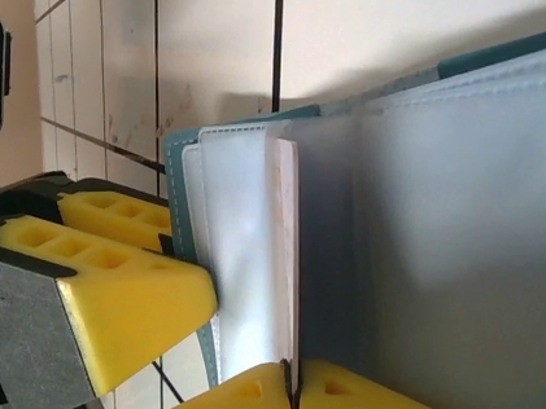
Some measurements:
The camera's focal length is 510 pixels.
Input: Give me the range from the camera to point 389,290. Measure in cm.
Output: Maybe 10.3 centimetres.
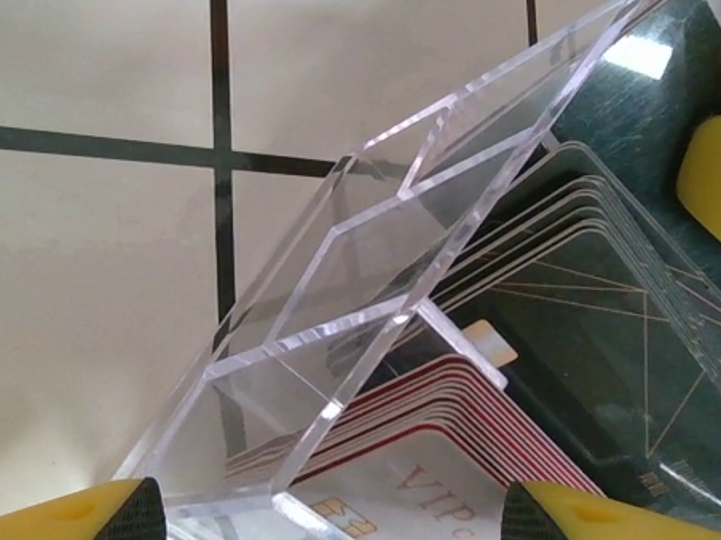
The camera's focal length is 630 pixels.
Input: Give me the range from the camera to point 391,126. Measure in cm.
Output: Maybe 15.5 centimetres.
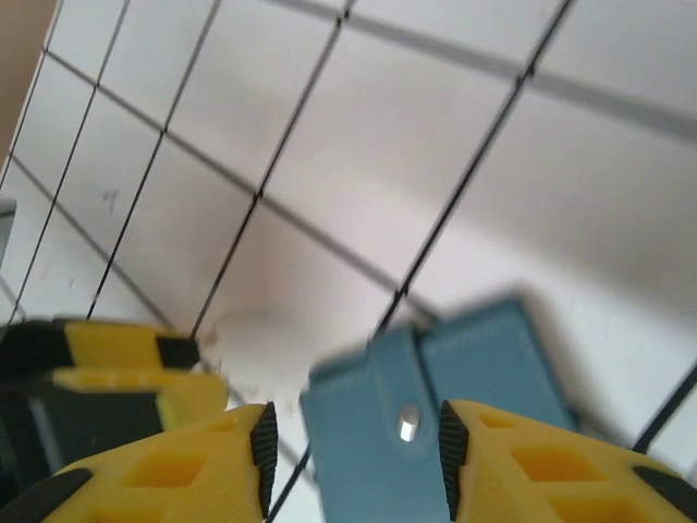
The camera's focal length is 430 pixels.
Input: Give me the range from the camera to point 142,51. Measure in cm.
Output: Maybe 30.3 centimetres.
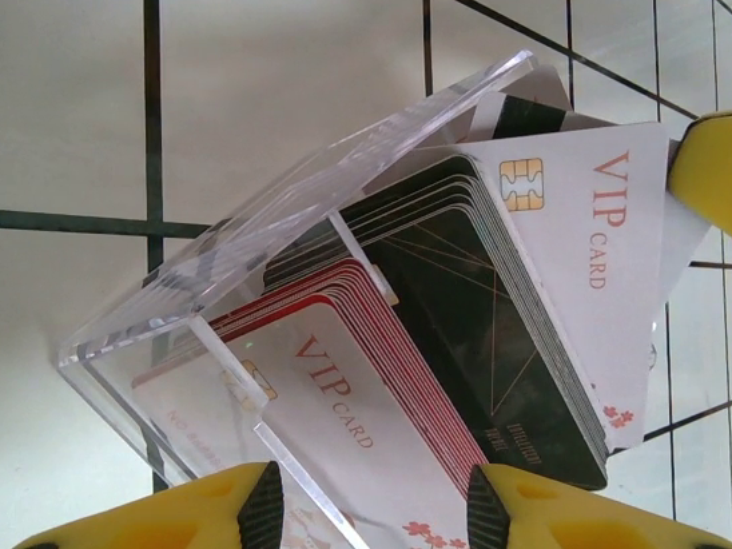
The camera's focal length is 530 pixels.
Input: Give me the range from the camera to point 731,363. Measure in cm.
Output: Maybe 38.5 centimetres.
